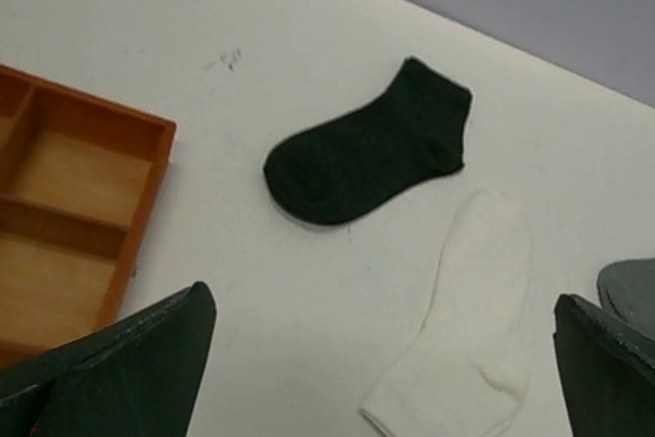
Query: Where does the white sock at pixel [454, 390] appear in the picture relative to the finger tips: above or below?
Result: below
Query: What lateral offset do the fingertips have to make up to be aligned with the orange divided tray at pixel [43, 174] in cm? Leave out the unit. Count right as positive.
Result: -23.8
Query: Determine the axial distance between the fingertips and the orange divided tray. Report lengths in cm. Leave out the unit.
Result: 19.7
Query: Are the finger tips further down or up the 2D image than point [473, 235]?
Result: down
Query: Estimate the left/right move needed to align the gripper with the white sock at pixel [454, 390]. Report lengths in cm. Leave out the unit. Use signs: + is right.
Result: 4.2
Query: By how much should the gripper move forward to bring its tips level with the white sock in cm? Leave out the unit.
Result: 12.2
